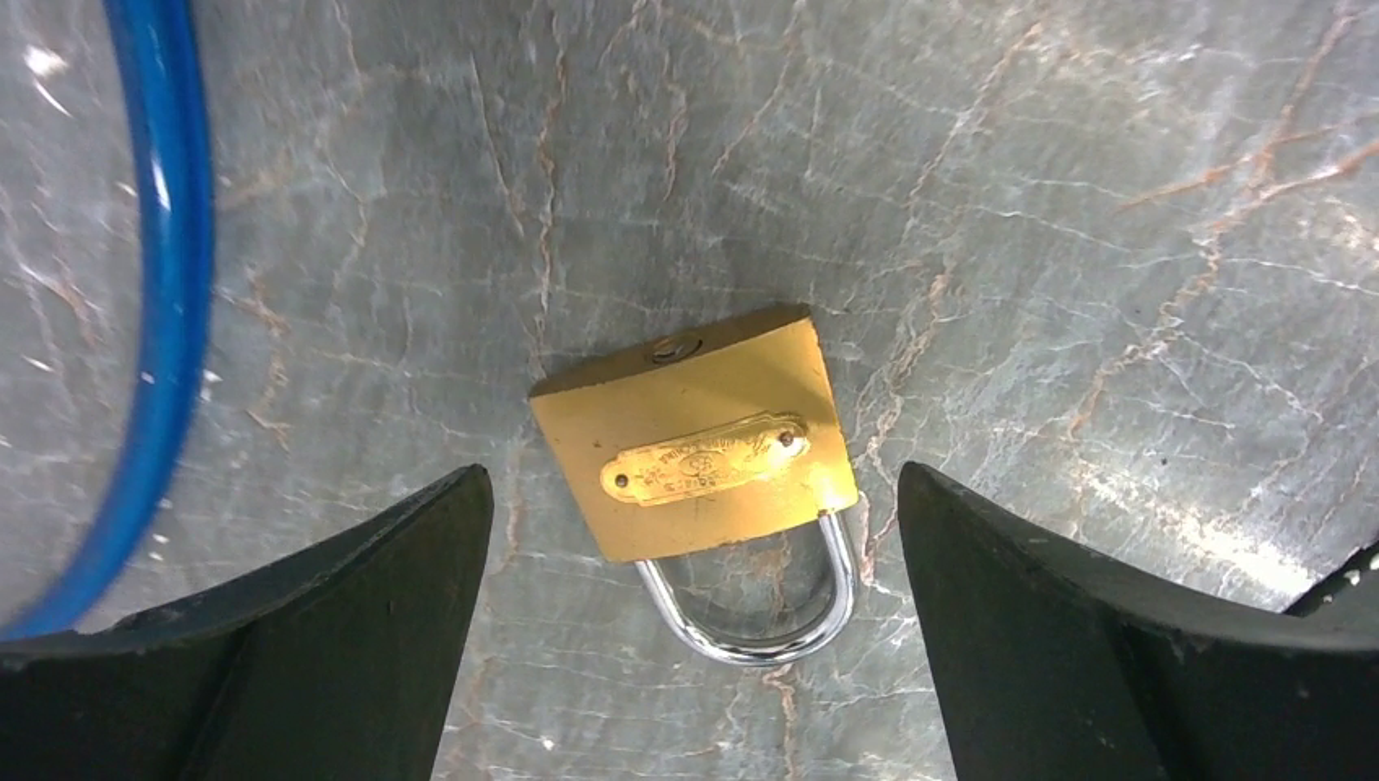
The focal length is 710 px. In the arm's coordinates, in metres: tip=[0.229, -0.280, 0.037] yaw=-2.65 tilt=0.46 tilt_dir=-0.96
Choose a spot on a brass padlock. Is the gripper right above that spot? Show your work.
Brass padlock: at (691, 430)
Spot straight below the gripper: (694, 456)
Offset right in the picture: about -0.001 m
Offset up in the picture: about 0.006 m
Picture right, in the arm's axes = (cos(yaw), sin(yaw)) = (cos(-2.65), sin(-2.65)) = (-0.882, -0.472)
Picture up, in the arm's axes = (-sin(yaw), cos(yaw)) = (0.472, -0.882)
Move = offset right * picture right + offset up * picture up = -0.001 * (-0.882, -0.472) + 0.006 * (0.472, -0.882) = (0.004, -0.005) m
New position = tip + move = (0.229, -0.280) + (0.004, -0.005) = (0.233, -0.285) m
Distance to move = sqrt(0.004^2 + (-0.005)^2) = 0.006 m
Lined up (within 0.02 m)? 0.006 < 0.02, so yes
